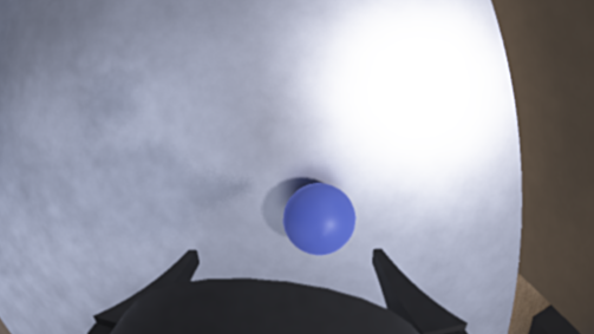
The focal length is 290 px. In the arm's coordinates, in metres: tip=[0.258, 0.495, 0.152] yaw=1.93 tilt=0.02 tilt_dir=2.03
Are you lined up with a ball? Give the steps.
Ball: pixel (319, 218)
Going straight down, the gripper lands at: (290, 171)
Offset right in the picture ≈ 0.020 m
Offset up in the picture ≈ -0.018 m
Picture right, in the arm's axes = (cos(yaw), sin(yaw)) = (cos(1.93), sin(1.93)) = (-0.352, 0.936)
Picture up, in the arm's axes = (-sin(yaw), cos(yaw)) = (-0.936, -0.352)
Move = offset right * picture right + offset up * picture up = 0.020 * (-0.352, 0.936) + (-0.018) * (-0.936, -0.352) = (0.010, 0.025) m
Target = tip + move = (0.258, 0.495) + (0.010, 0.025) = (0.268, 0.520) m
Distance to move = sqrt(0.010^2 + 0.025^2) = 0.027 m
Lined up (within 0.02 m)? 0.027 >= 0.02, so no
